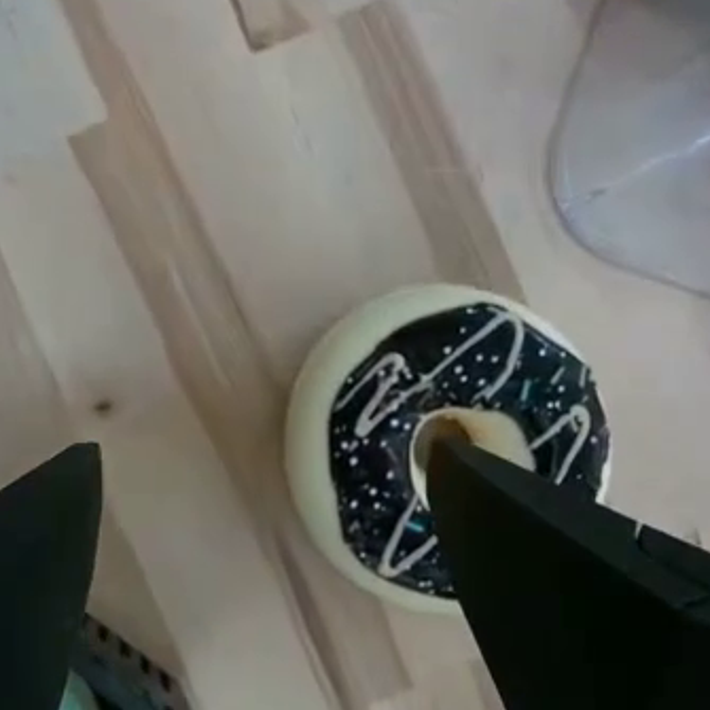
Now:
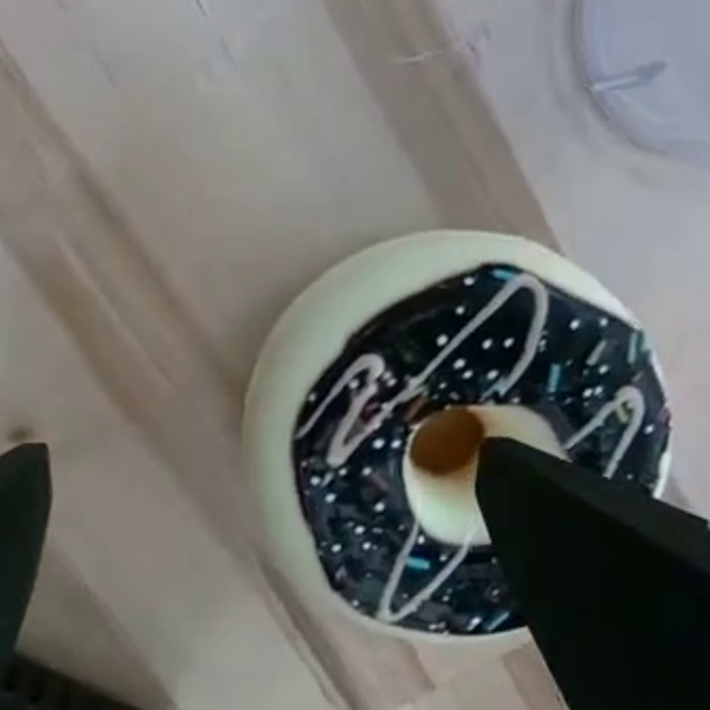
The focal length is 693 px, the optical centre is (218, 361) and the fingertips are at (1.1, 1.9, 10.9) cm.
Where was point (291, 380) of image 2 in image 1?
[334, 368]
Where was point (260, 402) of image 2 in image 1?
[306, 388]
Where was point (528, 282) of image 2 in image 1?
[511, 318]
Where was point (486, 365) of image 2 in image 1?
[477, 374]
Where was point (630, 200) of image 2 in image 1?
[584, 291]
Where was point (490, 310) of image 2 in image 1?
[483, 333]
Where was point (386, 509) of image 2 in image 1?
[394, 478]
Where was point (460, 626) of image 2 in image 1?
[443, 586]
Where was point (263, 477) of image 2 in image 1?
[300, 448]
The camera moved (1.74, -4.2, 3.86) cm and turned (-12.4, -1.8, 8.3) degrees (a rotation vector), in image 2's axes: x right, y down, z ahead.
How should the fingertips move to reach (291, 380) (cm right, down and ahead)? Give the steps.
In image 1: (334, 368)
Lens distortion: small
Without the rotation = (334, 368) rotated by (12.4, 1.8, -8.3) degrees = (348, 197)
Parallax in y = 197 - 380 = -183 px
Pixels from centre = 197 - 361 = -164 px
Depth = (focal length * move down - pixels from centre * move ahead) / parallax = (693 * (-4.2) - (-164) * 3.86) / (-183) = (-2910.6 - (-633.04)) / (-183) = -2277.56 / (-183) = 12.4 cm
Right of the camera = (x - centre x) * depth / focal length = (291 - 218) * 12.4 / 693 = 1.3 cm
Down from the camera = (y - centre y) * depth / focal length = (380 - 361) * 12.4 / 693 = 0.3 cm
Offset = (right, down, depth) - fingertips = (1.3, 0.3, 12.4) - (1.1, 1.9, 10.9) = (0.2, -1.6, 1.5) cm
Between the fingers? no
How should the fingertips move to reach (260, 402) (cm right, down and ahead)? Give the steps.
In image 1: (306, 388)
Lens distortion: small
Without the rotation = (306, 388) rotated by (12.4, 1.8, -8.3) degrees = (322, 222)
Parallax in y = 222 - 402 = -180 px
Pixels from centre = 222 - 361 = -139 px
Depth = (focal length * move down - pixels from centre * move ahead) / parallax = (693 * (-4.2) - (-139) * 3.86) / (-180) = (-2910.6 - (-536.54)) / (-180) = -2374.06 / (-180) = 13.2 cm
Right of the camera = (x - centre x) * depth / focal length = (260 - 218) * 13.2 / 693 = 0.8 cm
Down from the camera = (y - centre y) * depth / focal length = (402 - 361) * 13.2 / 693 = 0.8 cm
Offset = (right, down, depth) - fingertips = (0.8, 0.8, 13.2) - (1.1, 1.9, 10.9) = (-0.3, -1.1, 2.3) cm
Between the fingers? no
